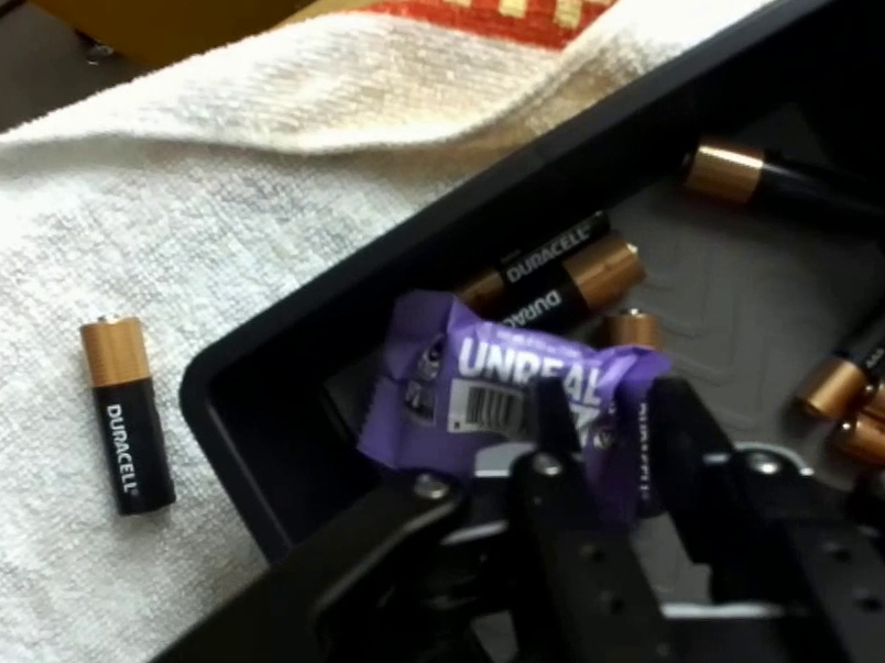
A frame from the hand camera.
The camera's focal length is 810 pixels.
### What would a ruler say the copper-topped battery is, lengthwise? Report lengths in centimeters. Round it.
5 centimetres

### I need the actual distance from the towel at column 255, row 214 to the batteries at column 574, row 285, not the on-screen one. Report lengths in centimeters. Round it.
8 centimetres

### Identify whichever of the purple packet and the towel lies farther from the camera.
The towel

### Tell me the distance between the camera and the batteries. Report lengths in centimeters. Round it.
19 centimetres

